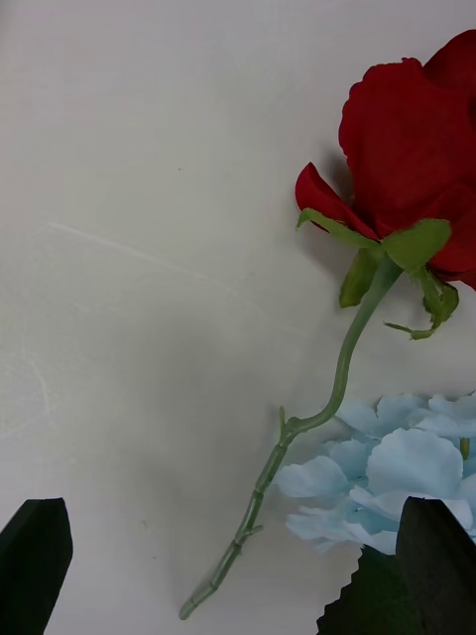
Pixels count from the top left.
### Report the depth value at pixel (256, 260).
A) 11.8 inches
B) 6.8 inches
B

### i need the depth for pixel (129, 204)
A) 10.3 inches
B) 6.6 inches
B

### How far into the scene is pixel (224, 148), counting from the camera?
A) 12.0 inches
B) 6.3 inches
B

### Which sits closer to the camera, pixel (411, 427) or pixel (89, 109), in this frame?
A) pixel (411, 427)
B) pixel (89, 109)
B

